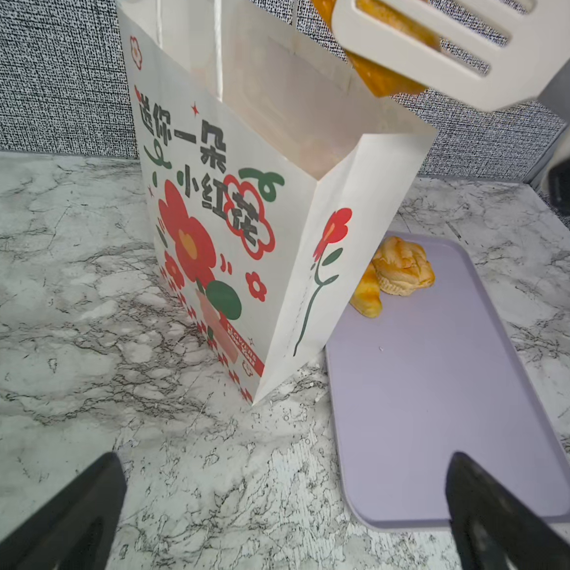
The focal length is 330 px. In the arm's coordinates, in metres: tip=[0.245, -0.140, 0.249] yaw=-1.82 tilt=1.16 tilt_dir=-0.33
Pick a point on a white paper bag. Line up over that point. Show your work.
White paper bag: pixel (229, 237)
Spot straight below the gripper: (223, 539)
Error right in the image ≈ -0.023 m
Error up in the image ≈ 0.147 m
Image right, in the arm's axes = (cos(yaw), sin(yaw)) = (cos(-1.82), sin(-1.82)) = (-0.247, -0.969)
Image up, in the arm's axes = (-sin(yaw), cos(yaw)) = (0.969, -0.247)
Move = error right × image right + error up × image up = -0.023 × (-0.247, -0.969) + 0.147 × (0.969, -0.247) = (0.148, -0.014) m
New position = tip + move = (0.245, -0.140) + (0.148, -0.014) = (0.393, -0.154) m
Length of the move = √(0.148² + (-0.014)²) = 0.149 m
Lined up already (within 0.02 m)? 0.149 ≥ 0.02, so no
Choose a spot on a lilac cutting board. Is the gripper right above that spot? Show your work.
Lilac cutting board: pixel (433, 389)
Spot straight below the gripper: (223, 539)
Error right in the image ≈ 0.237 m
Error up in the image ≈ 0.139 m
Image right, in the arm's axes = (cos(yaw), sin(yaw)) = (cos(-1.82), sin(-1.82)) = (-0.247, -0.969)
Image up, in the arm's axes = (-sin(yaw), cos(yaw)) = (0.969, -0.247)
Move = error right × image right + error up × image up = 0.237 × (-0.247, -0.969) + 0.139 × (0.969, -0.247) = (0.076, -0.264) m
New position = tip + move = (0.245, -0.140) + (0.076, -0.264) = (0.321, -0.404) m
Length of the move = √(0.076² + (-0.264)²) = 0.275 m
Lined up (within 0.02 m)? 0.275 ≥ 0.02, so no
